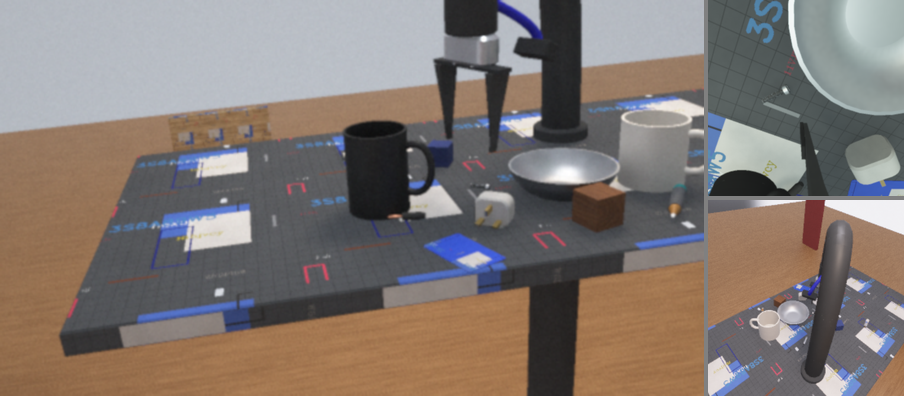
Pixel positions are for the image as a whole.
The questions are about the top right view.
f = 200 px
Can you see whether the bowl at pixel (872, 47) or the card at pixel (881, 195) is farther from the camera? the card
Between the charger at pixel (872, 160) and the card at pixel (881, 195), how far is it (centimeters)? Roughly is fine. 11 cm
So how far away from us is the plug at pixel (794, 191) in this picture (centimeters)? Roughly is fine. 24 cm
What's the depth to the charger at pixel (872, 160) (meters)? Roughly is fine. 0.19 m
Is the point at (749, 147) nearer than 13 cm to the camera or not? nope
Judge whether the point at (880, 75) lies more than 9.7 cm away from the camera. yep
